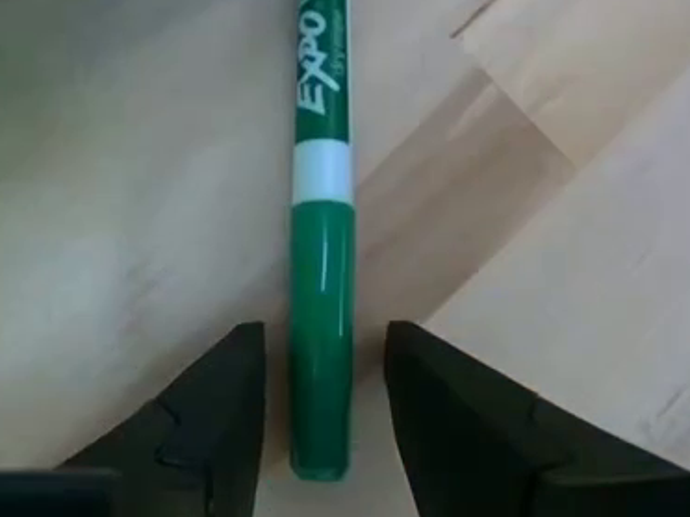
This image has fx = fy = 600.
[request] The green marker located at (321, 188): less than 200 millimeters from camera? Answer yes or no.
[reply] Yes
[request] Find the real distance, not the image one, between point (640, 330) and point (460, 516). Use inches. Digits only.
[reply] 2.6
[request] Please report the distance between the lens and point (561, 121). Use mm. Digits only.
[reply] 128
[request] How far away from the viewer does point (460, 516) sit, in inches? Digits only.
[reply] 3.1
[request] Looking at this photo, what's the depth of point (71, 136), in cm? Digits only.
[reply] 10.6
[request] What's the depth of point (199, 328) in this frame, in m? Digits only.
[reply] 0.106
